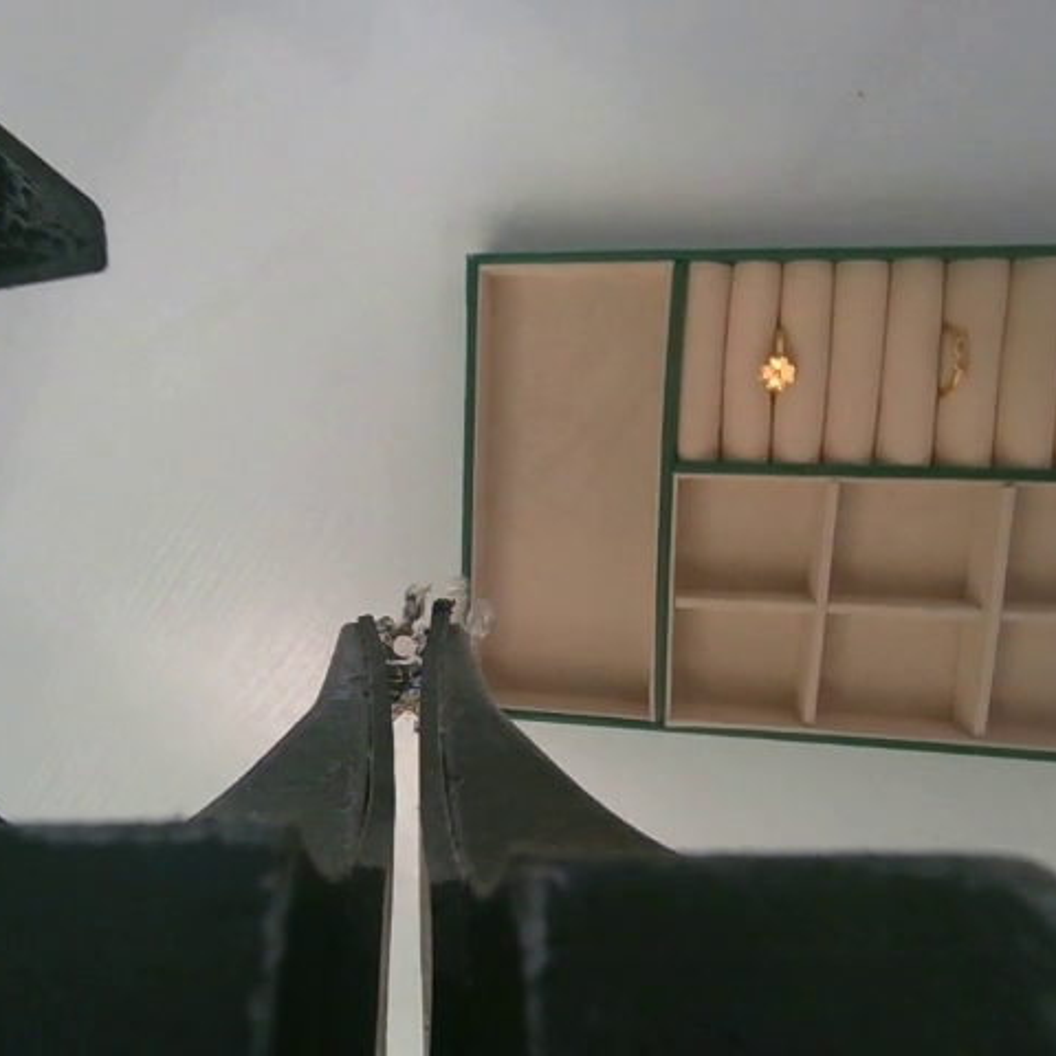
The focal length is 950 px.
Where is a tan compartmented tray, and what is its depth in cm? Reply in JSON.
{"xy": [927, 603], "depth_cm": 29.6}
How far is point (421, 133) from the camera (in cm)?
32.6
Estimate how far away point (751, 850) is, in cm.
33.1
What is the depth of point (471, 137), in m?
0.322
